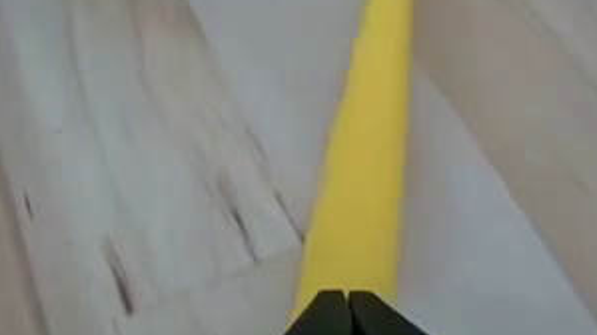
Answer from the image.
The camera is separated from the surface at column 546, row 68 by 6 in.
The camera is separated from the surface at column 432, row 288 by 5 in.
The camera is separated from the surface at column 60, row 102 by 6 in.
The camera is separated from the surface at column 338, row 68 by 6 in.
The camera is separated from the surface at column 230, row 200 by 5 in.
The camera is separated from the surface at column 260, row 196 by 5 in.
